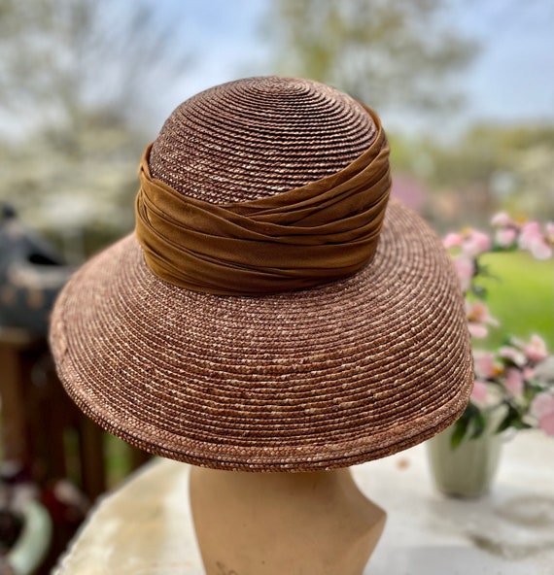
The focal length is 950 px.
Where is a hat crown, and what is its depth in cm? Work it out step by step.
Position in the image: (259, 139)
Endpoints: (150, 158), (371, 119)
Size in pixels = √((371 − 150)² + (158 − 119)²) = 224 px
Physical size ≈ 17.3 cm
Distance from the camera = focal length × physical size / size in pixels = 950 × 17.3 / 224 = 73.4 cm
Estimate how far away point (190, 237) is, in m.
0.711
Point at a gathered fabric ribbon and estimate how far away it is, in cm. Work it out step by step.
Position in the image: (267, 230)
Endpoints: (143, 250), (384, 213)
Size in pixels = √((384 − 143)² + (250 − 213)²) = 244 px
Physical size ≈ 18.4 cm
Distance from the camera = focal length × physical size / size in pixels = 950 × 18.4 / 244 = 71.6 cm
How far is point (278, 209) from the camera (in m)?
0.697
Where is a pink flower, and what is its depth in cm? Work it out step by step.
Position in the image: (535, 241)
Endpoints: (524, 224), (546, 258)
Size in pixels = √((546 − 524)² + (258 − 224)²) = 40 px
Physical size ≈ 4.0 cm
Distance from the camera = focal length × physical size / size in pixels = 950 × 4.0 / 40 = 95.0 cm
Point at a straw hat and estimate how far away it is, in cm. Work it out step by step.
Position in the image: (266, 339)
Endpoints: (141, 176), (418, 441)
Size in pixels = √((418 − 141)² + (441 − 176)²) = 383 px
Physical size ≈ 28.9 cm
Distance from the camera = focal length × physical size / size in pixels = 950 × 28.9 / 383 = 71.7 cm
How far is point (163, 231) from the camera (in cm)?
72.8
